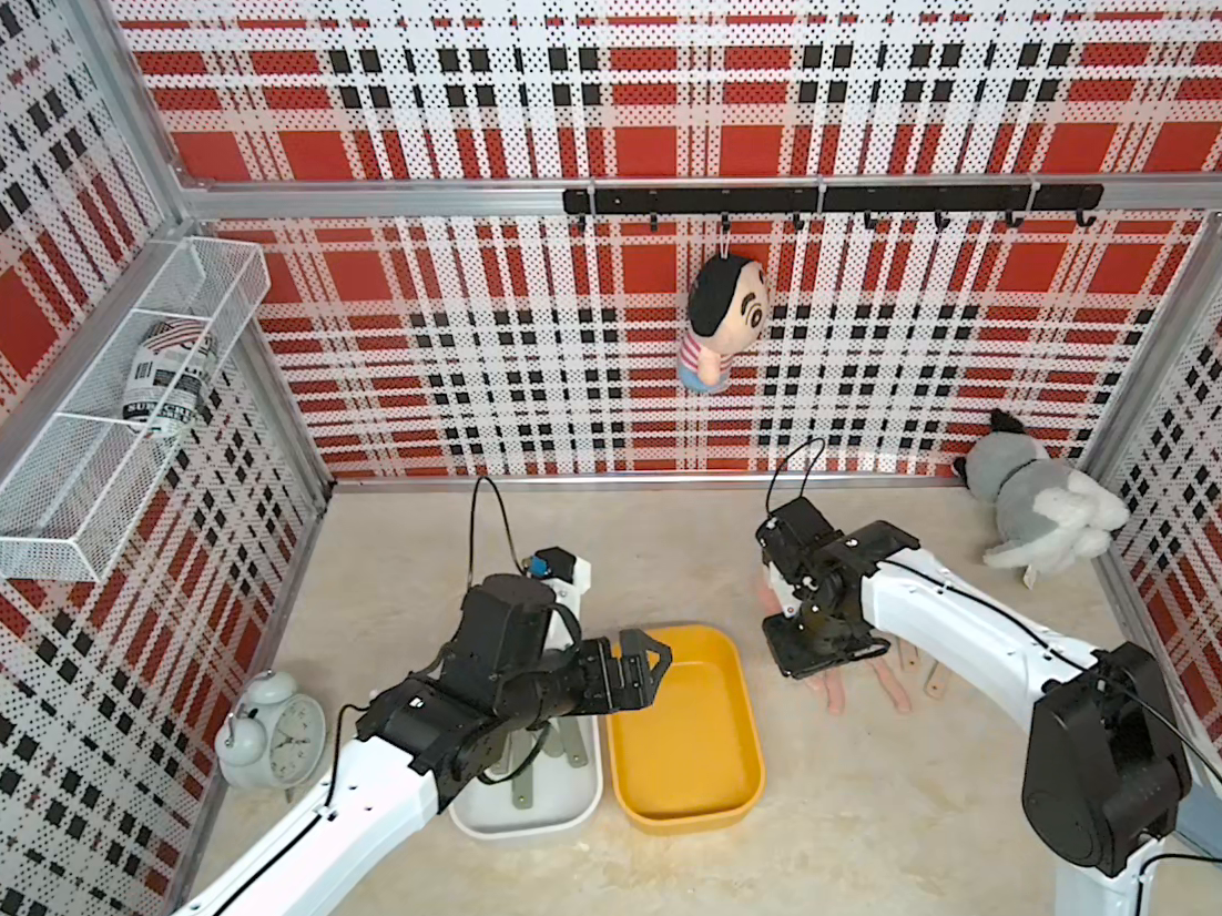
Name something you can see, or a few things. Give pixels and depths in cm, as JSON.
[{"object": "grey white plush toy", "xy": [1051, 516], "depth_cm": 103.9}]
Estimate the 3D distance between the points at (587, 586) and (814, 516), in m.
0.222
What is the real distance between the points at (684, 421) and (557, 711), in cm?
65.9
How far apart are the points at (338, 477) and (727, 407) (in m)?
0.617
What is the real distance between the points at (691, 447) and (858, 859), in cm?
66.0
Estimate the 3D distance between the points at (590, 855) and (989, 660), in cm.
50.8
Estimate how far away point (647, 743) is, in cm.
95.6
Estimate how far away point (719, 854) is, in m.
0.884
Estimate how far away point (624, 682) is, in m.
0.694
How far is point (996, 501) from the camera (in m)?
1.133
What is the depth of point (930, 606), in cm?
61.0
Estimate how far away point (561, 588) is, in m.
0.707
